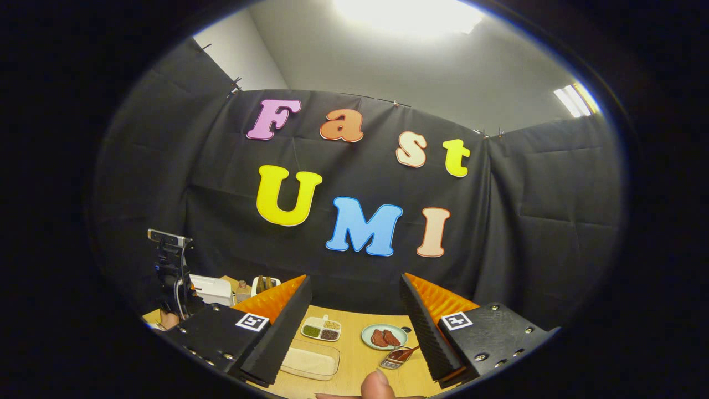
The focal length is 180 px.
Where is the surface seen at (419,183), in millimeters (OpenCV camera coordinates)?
(343, -118, 926)

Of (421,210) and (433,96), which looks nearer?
(421,210)

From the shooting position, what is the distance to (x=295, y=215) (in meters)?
0.813

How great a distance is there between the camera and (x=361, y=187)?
2.885 ft

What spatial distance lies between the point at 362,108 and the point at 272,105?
0.539 m

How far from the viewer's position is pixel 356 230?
867mm

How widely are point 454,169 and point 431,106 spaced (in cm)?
211.7

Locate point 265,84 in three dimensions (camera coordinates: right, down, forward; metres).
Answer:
(-1.361, -2.020, 1.841)

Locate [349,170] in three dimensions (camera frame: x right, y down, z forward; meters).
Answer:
(-0.034, -0.183, 0.876)

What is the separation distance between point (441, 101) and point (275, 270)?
3075 mm

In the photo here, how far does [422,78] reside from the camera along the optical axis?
68.55 inches

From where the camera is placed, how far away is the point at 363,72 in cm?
186.7

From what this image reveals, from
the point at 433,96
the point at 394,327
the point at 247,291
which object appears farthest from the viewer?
the point at 433,96

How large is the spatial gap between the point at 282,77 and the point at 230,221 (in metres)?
2.822

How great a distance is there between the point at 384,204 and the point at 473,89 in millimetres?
2424

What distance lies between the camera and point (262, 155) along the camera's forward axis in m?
0.809

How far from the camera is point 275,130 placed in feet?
2.717

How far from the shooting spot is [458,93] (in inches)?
69.61

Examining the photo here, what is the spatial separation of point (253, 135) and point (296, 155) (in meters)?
0.309

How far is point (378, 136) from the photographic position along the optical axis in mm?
913

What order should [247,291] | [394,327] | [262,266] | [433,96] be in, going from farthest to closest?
[433,96] > [262,266] > [394,327] > [247,291]

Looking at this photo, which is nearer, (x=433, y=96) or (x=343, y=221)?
(x=343, y=221)

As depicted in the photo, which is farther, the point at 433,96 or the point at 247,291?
the point at 433,96
